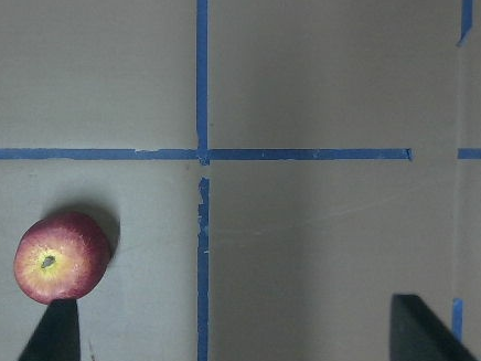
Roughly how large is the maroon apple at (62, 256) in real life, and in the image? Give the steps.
Actual size ≈ 8.0 cm
Edge pixels: (26, 293), (96, 223)
Size in pixels = √((96 - 26)² + (293 - 223)²) = 99 px
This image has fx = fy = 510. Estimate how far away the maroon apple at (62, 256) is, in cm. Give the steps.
Distance = focal length · actual size / size in pixels = 510 · 8.0 / 99 = 41.2 cm
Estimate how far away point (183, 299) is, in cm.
47.8
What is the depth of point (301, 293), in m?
0.478
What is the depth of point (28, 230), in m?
0.437
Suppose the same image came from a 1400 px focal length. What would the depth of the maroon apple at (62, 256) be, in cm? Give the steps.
Distance = focal length · actual size / size in pixels = 1400 · 8.0 / 99 = 113.1 cm
